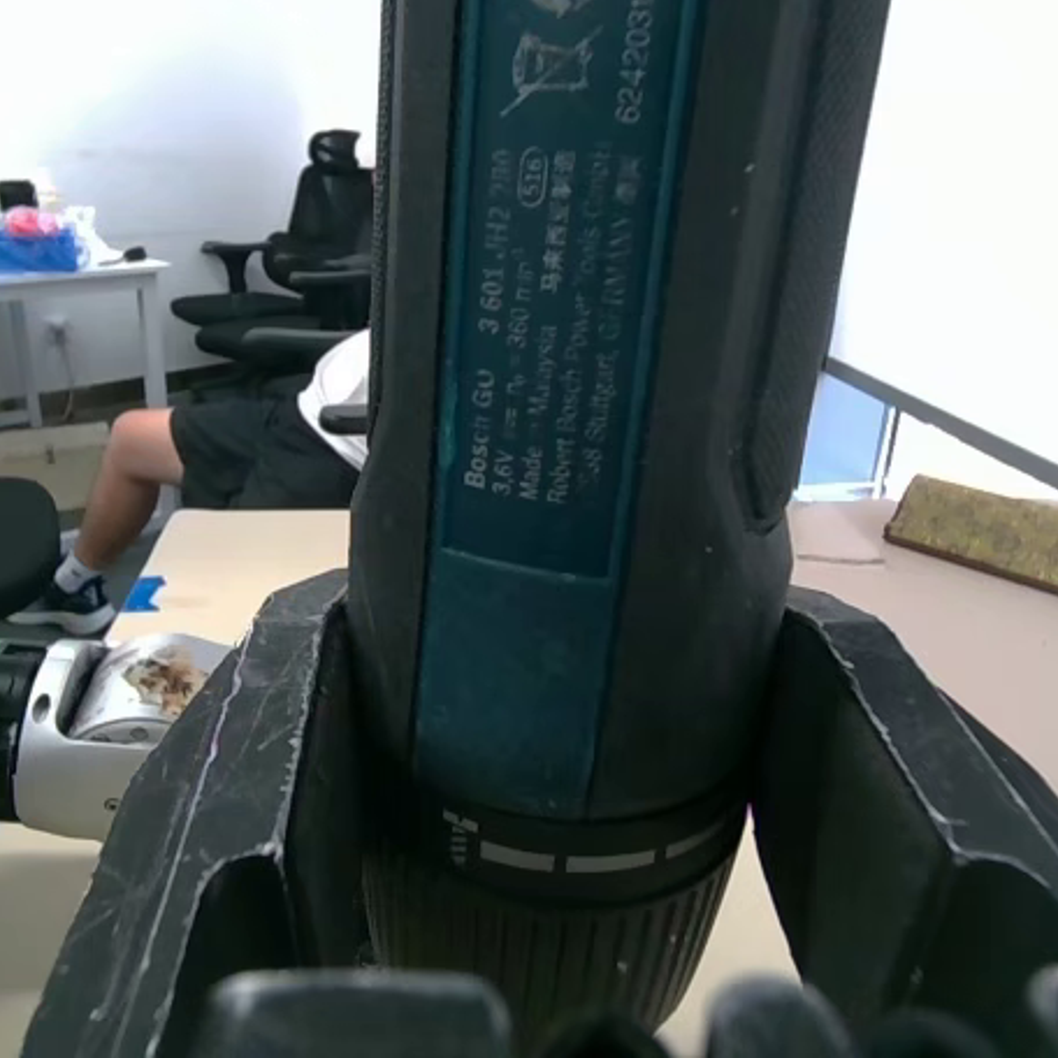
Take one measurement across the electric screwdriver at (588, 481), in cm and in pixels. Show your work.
Actual size ~ 3.1 cm
Edge pixels: (367, 467), (789, 494)
Size in the image = sqrt((789 - 367)**2 + (494 - 467)**2) = 423 px
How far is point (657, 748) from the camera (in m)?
0.07
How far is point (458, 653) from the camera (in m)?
0.07
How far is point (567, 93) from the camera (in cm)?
5.8
